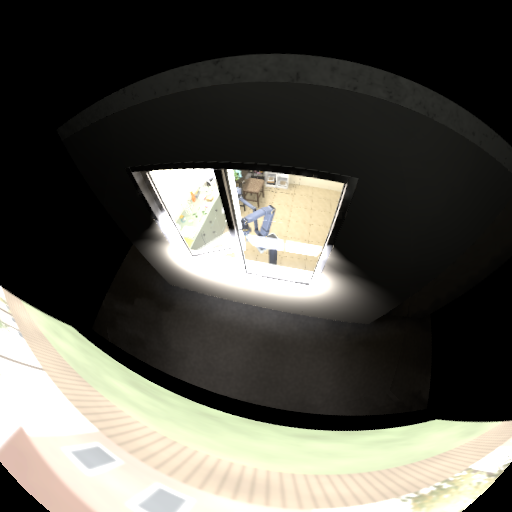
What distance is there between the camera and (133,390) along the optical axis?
1.550 metres

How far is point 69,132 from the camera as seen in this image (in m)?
0.787

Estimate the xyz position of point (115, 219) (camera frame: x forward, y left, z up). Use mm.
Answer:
(1690, 1474, 383)

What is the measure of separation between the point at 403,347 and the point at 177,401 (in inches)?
127.85

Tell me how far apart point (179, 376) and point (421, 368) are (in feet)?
11.873

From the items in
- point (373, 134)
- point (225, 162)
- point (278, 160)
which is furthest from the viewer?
point (225, 162)

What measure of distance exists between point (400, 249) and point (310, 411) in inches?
86.69

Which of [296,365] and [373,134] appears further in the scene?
[296,365]

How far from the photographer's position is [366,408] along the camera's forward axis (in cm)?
180.6

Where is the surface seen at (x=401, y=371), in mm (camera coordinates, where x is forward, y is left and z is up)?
(1990, -2127, -1689)

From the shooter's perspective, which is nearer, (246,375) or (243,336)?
(246,375)

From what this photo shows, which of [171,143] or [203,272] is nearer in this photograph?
[171,143]

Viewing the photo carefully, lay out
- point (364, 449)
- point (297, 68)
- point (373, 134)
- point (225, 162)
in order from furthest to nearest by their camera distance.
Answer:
point (364, 449), point (225, 162), point (373, 134), point (297, 68)

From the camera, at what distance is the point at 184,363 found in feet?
7.709

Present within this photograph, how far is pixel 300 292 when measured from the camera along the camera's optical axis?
2012mm

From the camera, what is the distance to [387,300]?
5.647ft

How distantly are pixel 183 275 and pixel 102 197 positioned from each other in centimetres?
142.0

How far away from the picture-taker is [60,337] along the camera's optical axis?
1.637m

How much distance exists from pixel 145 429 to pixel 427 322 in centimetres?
394.1

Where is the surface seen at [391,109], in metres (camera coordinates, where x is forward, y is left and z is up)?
(0.479, -0.516, 0.558)

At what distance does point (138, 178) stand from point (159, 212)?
1.265 ft

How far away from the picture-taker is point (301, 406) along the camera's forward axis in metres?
1.963

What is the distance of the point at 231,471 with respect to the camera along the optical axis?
2.236ft
